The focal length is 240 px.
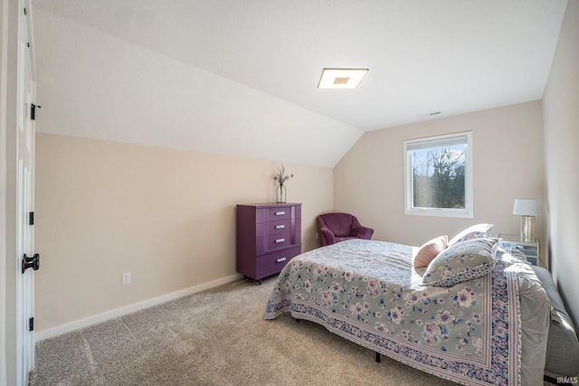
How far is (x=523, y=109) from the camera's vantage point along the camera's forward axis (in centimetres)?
319

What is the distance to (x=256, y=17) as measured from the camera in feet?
5.42

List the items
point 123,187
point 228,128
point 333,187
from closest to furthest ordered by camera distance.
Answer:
point 123,187 < point 228,128 < point 333,187

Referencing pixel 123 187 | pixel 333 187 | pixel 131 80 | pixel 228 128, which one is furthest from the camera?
pixel 333 187

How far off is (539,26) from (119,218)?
3.95 m

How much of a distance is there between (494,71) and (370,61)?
1311 millimetres

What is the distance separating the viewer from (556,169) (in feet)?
6.93

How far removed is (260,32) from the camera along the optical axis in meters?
1.80

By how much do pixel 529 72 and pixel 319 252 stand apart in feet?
9.11

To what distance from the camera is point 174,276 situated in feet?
9.55

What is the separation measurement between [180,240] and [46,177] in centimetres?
137

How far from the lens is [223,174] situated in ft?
11.3

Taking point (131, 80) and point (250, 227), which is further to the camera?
point (250, 227)

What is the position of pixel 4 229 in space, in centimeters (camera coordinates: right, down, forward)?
(-105, 13, 89)

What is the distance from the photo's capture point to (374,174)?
15.0 ft

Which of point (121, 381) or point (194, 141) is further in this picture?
point (194, 141)

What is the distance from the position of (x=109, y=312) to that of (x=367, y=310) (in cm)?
251

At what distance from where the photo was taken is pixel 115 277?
8.20ft

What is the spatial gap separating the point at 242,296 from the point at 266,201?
5.15 ft

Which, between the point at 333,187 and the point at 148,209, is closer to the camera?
the point at 148,209

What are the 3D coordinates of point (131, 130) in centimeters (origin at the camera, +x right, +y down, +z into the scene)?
(-164, -65, 251)

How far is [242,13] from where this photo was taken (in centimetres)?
161

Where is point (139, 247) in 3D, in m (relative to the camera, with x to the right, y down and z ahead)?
(-1.65, 0.60, 2.66)
